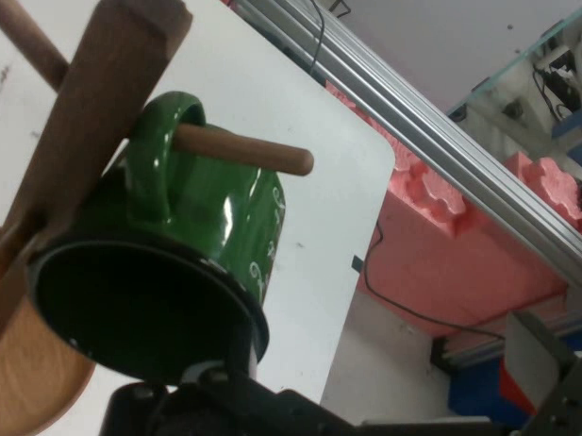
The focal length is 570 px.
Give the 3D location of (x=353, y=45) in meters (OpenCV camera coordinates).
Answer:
(0.099, -0.275, 0.911)

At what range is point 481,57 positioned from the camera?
104.3cm

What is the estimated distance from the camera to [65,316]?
23.0 cm

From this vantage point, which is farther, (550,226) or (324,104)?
(550,226)

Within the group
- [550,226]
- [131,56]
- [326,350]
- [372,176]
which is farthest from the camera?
[550,226]

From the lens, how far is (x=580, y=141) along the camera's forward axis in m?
1.903

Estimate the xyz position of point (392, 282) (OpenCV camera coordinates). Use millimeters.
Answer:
(240, 153, 1345)

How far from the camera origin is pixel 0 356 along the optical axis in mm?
389

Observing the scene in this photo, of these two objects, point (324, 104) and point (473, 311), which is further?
point (473, 311)

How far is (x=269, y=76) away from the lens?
68.3 centimetres

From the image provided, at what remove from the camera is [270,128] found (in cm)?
64.4

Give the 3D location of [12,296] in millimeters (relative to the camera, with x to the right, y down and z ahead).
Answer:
(-147, 42, 306)

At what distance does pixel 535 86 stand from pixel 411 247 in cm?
163.6

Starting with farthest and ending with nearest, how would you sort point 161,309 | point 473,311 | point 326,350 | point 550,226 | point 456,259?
point 473,311
point 456,259
point 550,226
point 326,350
point 161,309

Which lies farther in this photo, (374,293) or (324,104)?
(374,293)

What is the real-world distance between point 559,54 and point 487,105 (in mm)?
588

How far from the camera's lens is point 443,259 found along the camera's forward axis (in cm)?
122.4

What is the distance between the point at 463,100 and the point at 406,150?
0.146 meters

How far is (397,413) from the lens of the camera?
1.312m

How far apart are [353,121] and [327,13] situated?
262mm

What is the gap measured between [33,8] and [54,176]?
16.19 inches

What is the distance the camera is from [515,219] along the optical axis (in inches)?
39.92

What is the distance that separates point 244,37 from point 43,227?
20.17 inches
